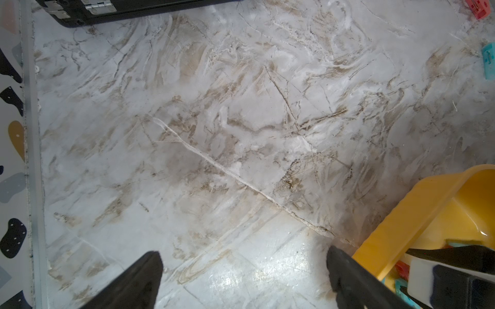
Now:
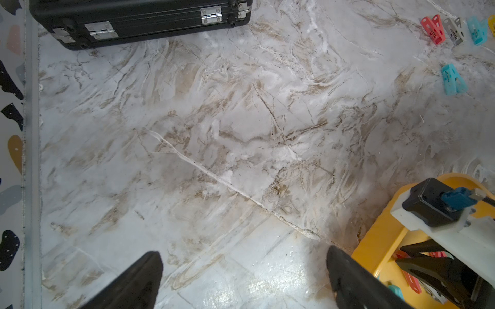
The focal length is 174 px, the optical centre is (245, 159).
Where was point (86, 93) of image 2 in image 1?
[85, 76]
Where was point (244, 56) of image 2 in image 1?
[255, 34]
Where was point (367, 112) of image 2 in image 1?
[392, 99]
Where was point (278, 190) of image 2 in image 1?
[290, 184]
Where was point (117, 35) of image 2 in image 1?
[115, 10]
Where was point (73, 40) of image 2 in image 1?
[67, 15]
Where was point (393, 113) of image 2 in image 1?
[422, 101]
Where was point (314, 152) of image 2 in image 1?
[330, 143]
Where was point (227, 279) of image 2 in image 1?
[234, 275]
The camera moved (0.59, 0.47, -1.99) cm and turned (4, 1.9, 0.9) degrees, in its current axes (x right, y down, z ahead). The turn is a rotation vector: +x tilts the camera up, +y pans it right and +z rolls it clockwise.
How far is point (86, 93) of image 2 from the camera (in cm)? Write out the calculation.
Same point in image 1: (85, 76)
Lens distortion: small
With the camera's turn undone = (85, 76) rotated by (-4, -1.9, -0.9) degrees = (78, 91)
Disparity in x = 78 - 86 = -8 px, too small to triangulate
Estimated depth: about 26.2 cm
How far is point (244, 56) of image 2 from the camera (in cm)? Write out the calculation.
Same point in image 1: (255, 34)
Lens distortion: small, but non-square pixels can throw off triangulation
Estimated depth: about 29.7 cm
